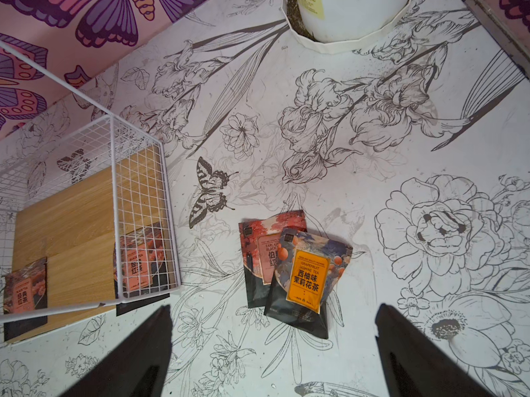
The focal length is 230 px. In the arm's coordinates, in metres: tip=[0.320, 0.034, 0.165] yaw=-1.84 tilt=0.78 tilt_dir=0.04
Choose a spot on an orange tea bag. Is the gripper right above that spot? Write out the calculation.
Orange tea bag: at (307, 276)
Spot straight below the gripper: (316, 285)
Offset right in the image ≈ -0.009 m
Offset up in the image ≈ 0.008 m
Image right, in the arm's axes = (cos(yaw), sin(yaw)) = (cos(-1.84), sin(-1.84)) = (-0.266, -0.964)
Image up, in the arm's axes = (-sin(yaw), cos(yaw)) = (0.964, -0.266)
Move = offset right × image right + offset up × image up = -0.009 × (-0.266, -0.964) + 0.008 × (0.964, -0.266) = (0.010, 0.007) m
Goal = tip + move = (0.320, 0.034) + (0.010, 0.007) = (0.330, 0.041) m
Length of the move = √(0.010² + 0.007²) = 0.012 m
Lined up (within 0.02 m)? 0.012 < 0.02, so yes
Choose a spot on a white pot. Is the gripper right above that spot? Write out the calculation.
White pot: at (344, 18)
Spot straight below the gripper: (316, 285)
Offset right in the image ≈ 0.046 m
Offset up in the image ≈ 0.261 m
Image right, in the arm's axes = (cos(yaw), sin(yaw)) = (cos(-1.84), sin(-1.84)) = (-0.266, -0.964)
Image up, in the arm's axes = (-sin(yaw), cos(yaw)) = (0.964, -0.266)
Move = offset right × image right + offset up × image up = 0.046 × (-0.266, -0.964) + 0.261 × (0.964, -0.266) = (0.239, -0.114) m
Goal = tip + move = (0.320, 0.034) + (0.239, -0.114) = (0.559, -0.080) m
Length of the move = √(0.239² + (-0.114)²) = 0.265 m
Lined up (within 0.02 m)? 0.265 ≥ 0.02, so no
